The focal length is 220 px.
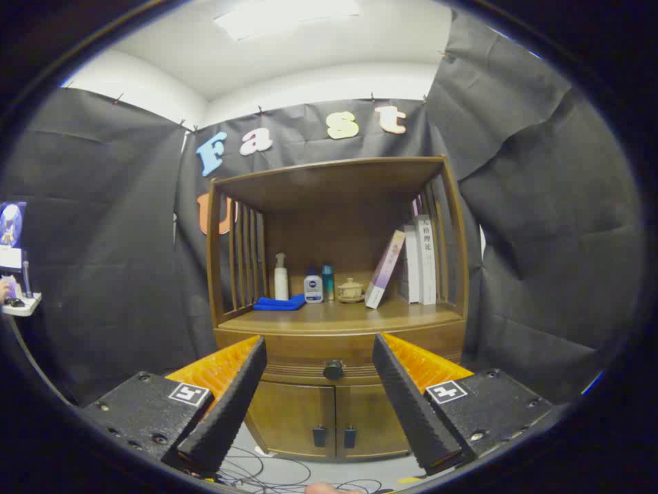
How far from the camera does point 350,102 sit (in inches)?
50.02

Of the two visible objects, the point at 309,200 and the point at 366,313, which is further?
the point at 309,200

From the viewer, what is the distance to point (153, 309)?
0.838 m

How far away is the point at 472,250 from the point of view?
0.949 metres

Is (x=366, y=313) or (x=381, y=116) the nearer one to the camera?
(x=366, y=313)

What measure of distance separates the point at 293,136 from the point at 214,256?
1.185m

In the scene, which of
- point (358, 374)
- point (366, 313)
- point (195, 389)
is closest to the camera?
point (195, 389)

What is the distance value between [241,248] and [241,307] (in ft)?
0.621

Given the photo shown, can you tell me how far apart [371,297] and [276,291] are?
0.324 m

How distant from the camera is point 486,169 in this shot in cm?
76.9

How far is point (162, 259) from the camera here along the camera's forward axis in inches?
37.55

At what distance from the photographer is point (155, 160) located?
921 millimetres

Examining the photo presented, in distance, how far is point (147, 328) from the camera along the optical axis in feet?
2.503

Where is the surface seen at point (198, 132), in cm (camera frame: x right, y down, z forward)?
(-101.4, -104.9, 127.1)

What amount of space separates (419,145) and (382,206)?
29.72 inches

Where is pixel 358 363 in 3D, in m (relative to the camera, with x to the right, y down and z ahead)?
(0.058, 0.257, 0.365)

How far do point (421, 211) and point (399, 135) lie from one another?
2.974ft

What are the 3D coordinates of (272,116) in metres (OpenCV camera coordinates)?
(-0.404, -1.107, 1.310)

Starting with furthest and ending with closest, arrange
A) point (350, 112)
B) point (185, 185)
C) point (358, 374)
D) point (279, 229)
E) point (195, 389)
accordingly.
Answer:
point (350, 112)
point (185, 185)
point (279, 229)
point (358, 374)
point (195, 389)

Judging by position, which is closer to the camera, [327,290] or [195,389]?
[195,389]

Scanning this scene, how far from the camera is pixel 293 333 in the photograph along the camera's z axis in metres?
0.400

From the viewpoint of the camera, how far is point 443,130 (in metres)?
1.023

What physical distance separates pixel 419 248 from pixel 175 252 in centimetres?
122.8
